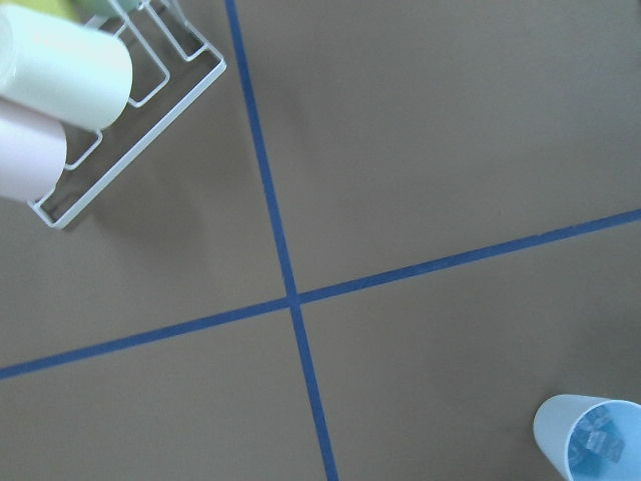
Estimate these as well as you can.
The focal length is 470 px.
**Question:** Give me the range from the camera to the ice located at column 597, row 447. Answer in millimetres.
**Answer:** That's 384 mm.

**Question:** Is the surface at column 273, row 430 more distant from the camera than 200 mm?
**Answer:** Yes.

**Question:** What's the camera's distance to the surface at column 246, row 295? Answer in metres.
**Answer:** 0.435 m from the camera.

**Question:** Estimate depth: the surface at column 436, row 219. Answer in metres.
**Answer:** I'd estimate 0.438 m.

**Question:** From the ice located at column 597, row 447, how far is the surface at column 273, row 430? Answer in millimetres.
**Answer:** 273 mm

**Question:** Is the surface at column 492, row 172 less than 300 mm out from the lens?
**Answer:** No.

